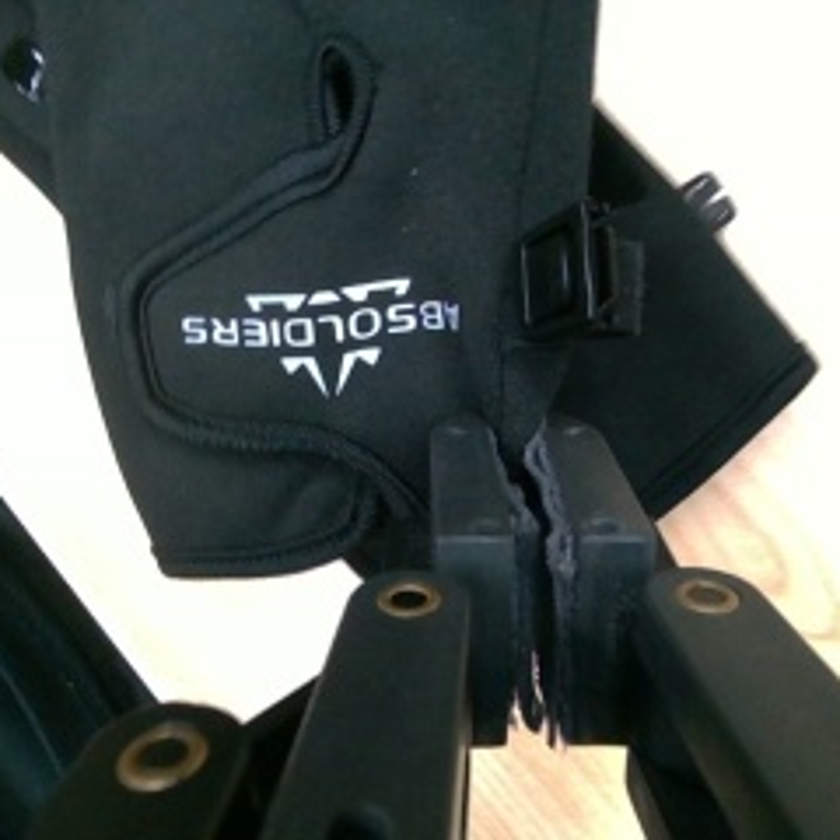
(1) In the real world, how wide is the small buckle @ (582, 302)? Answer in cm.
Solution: 1.3 centimeters.
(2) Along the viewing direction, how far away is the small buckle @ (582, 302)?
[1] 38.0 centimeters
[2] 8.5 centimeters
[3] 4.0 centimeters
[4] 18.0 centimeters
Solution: 2
